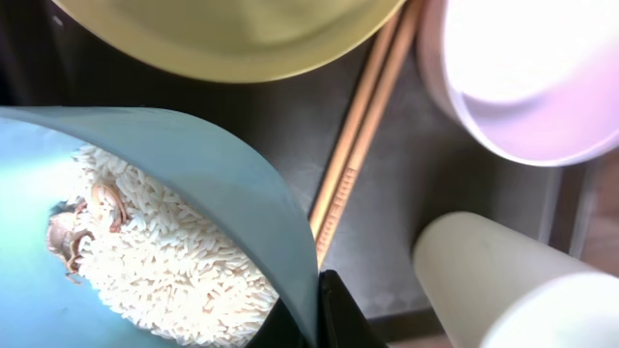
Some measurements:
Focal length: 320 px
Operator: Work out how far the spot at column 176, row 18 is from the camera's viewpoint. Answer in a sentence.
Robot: I'd say 14.0 cm.
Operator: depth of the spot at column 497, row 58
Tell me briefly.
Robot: Depth: 17.2 cm.
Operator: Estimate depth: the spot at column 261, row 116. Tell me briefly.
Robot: 16.3 cm or so.
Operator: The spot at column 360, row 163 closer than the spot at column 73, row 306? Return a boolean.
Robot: False
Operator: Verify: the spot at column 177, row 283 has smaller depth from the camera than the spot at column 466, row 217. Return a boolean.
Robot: True
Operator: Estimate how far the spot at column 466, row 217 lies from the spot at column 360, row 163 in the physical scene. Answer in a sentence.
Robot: I get 7.4 cm.
